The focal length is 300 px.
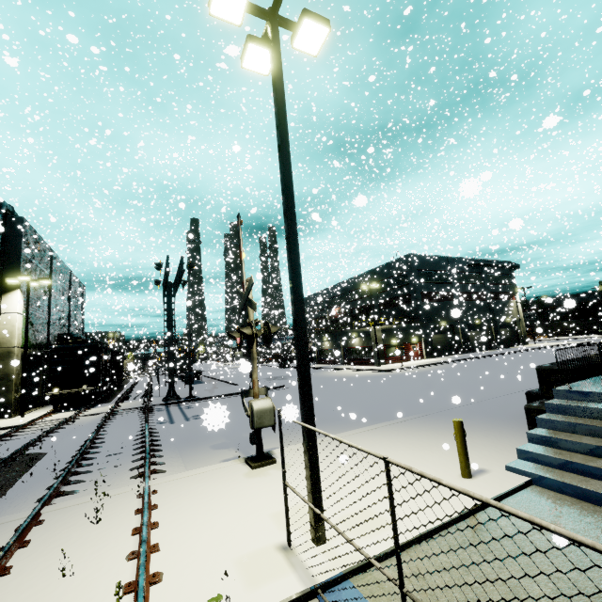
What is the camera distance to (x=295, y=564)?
424cm

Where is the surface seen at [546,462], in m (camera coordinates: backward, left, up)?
(-6.29, -5.12, -3.37)

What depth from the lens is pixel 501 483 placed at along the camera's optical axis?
6.03 meters

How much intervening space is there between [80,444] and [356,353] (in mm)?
33962

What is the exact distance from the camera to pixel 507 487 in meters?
5.82

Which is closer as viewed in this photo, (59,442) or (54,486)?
(54,486)

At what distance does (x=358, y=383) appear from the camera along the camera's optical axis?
81.2 feet

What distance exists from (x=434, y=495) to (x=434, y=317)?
40.8 m

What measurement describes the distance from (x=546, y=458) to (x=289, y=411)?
6744 millimetres

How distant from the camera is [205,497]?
6.57 m

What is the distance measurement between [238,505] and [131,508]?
2.36m

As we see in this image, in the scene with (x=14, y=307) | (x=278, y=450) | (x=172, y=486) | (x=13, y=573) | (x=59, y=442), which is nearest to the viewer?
(x=13, y=573)

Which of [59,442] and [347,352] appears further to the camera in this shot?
[347,352]

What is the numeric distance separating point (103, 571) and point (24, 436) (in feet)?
50.8

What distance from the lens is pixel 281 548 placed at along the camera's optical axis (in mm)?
4617

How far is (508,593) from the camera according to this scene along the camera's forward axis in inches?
143

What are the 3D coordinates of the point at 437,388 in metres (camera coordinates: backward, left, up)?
(-19.14, -8.70, -5.53)

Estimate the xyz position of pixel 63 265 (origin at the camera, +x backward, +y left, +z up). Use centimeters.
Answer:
(-3488, 2752, 409)

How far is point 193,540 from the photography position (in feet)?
16.5

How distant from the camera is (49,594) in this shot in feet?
13.5

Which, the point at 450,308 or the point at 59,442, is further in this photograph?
the point at 450,308

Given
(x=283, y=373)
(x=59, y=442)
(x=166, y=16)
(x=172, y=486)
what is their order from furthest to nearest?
(x=283, y=373) > (x=59, y=442) > (x=166, y=16) > (x=172, y=486)

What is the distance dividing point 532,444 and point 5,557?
410 inches
